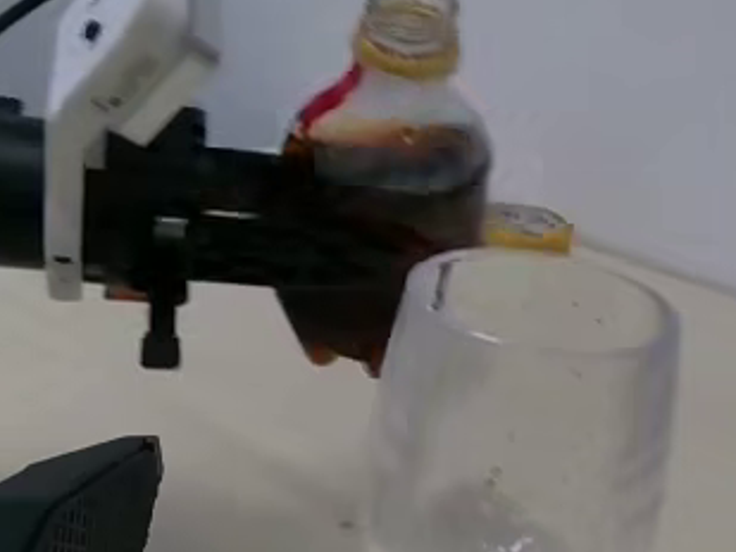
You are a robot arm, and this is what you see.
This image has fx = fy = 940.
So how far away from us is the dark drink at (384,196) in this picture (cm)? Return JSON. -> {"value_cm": 28}
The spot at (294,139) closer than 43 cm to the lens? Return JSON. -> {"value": true}
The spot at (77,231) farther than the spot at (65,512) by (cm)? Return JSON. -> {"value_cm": 20}
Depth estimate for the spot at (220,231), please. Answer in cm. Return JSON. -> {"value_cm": 28}
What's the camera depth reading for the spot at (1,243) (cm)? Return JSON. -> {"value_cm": 28}
